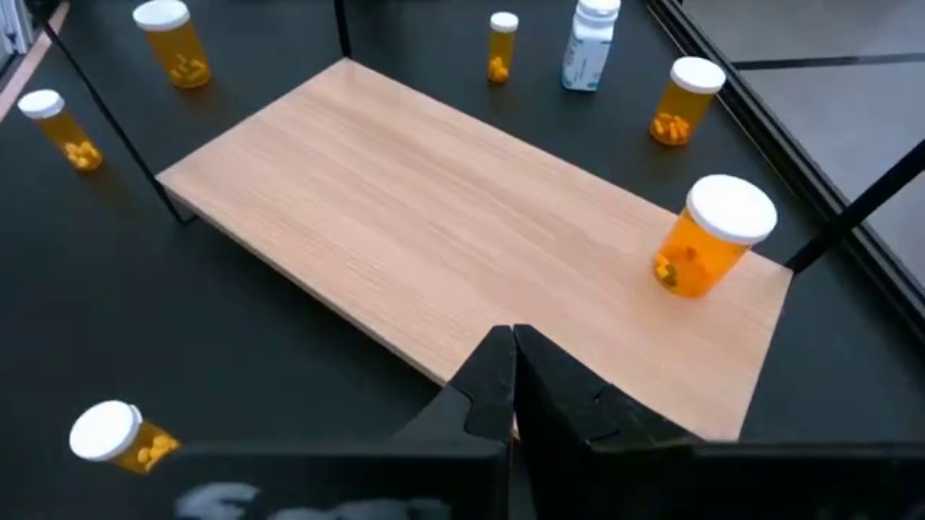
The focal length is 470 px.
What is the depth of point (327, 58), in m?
0.505
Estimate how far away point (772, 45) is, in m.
2.247
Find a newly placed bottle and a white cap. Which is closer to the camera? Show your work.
Newly placed bottle: pixel (575, 78), depth ≈ 48.0 cm
White cap: pixel (730, 208), depth ≈ 24.8 cm
Depths: 24.8 < 48.0
Answer: white cap
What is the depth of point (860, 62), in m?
2.198
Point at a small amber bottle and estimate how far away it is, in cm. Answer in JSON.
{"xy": [39, 103], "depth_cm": 34.8}
